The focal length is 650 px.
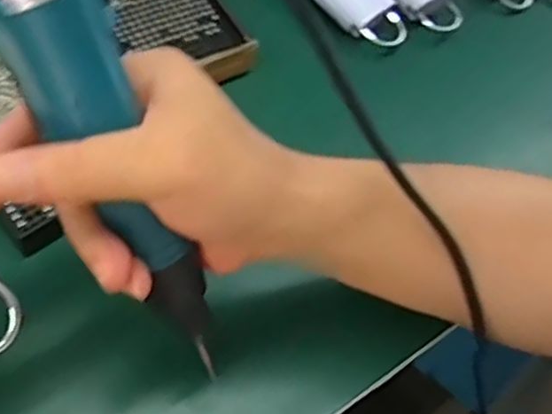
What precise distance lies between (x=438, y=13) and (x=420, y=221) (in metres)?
0.301

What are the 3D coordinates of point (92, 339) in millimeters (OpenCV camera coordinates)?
(-111, 80, 378)

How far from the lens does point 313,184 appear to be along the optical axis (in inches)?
10.88

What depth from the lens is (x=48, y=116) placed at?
23.8 cm

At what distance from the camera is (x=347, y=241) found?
29.9 cm

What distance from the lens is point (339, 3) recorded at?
51.1 cm

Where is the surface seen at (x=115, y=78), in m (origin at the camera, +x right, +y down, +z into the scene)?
(-0.062, -0.049, 0.245)

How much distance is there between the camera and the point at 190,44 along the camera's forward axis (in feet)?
1.548

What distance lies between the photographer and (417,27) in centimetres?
54.1

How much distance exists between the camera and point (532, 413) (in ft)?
2.483

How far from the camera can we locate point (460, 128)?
0.697 metres

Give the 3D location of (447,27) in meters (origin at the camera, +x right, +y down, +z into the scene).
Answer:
(0.128, -0.138, 0.543)

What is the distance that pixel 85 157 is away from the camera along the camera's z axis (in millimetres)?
225

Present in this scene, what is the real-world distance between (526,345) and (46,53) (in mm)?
292

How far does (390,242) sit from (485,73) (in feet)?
1.259
